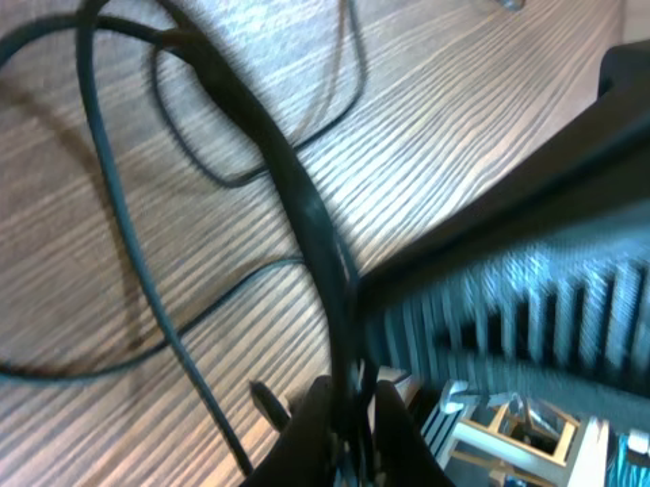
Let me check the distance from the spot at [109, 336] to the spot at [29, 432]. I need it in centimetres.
3.6 centimeters
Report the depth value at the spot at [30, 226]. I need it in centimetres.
13.7 centimeters
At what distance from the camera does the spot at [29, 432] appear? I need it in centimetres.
14.7 centimeters
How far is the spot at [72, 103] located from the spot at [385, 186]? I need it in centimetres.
17.0 centimeters
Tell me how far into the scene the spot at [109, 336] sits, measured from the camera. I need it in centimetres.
16.0 centimeters
